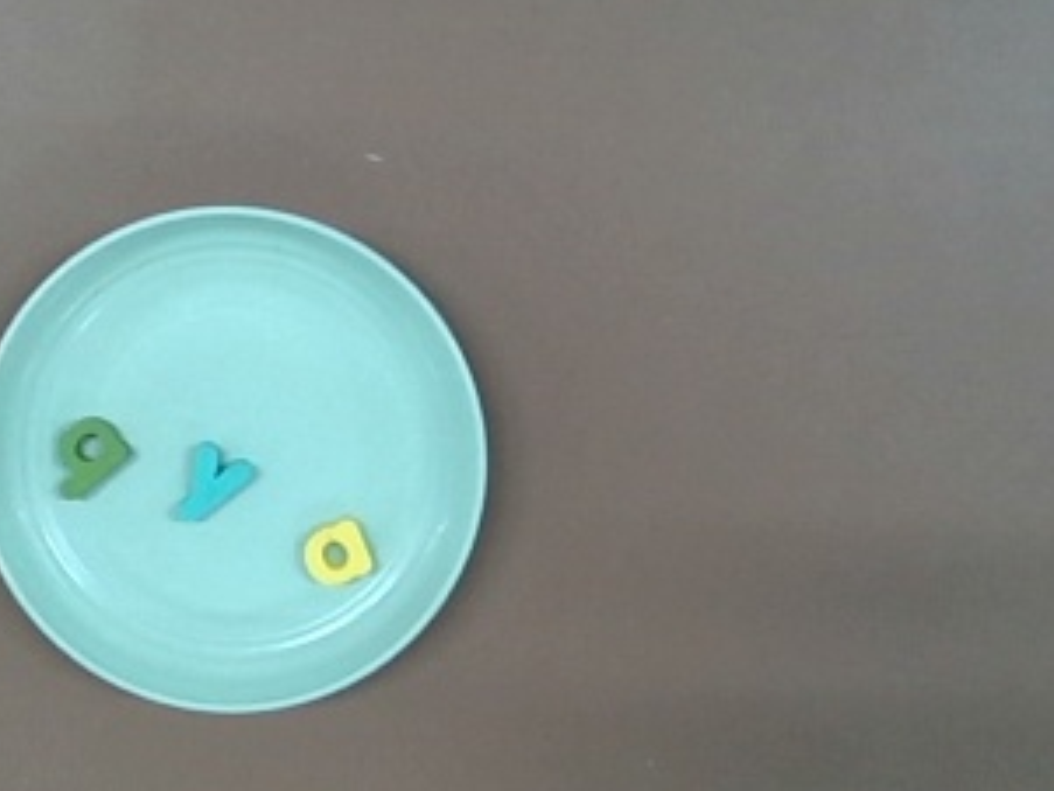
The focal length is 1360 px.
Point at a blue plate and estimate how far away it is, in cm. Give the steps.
Pixel: (278, 540)
Opposite edges: (49, 280), (408, 638)
Size in pixels = √((408 - 49)² + (638 - 280)²) = 507 px
Real size ≈ 19.7 cm
Distance from the camera = focal length × real size / size in pixels = 1360 × 19.7 / 507 = 52.8 cm
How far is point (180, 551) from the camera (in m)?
0.548
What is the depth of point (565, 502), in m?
0.547
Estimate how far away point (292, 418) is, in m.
0.539
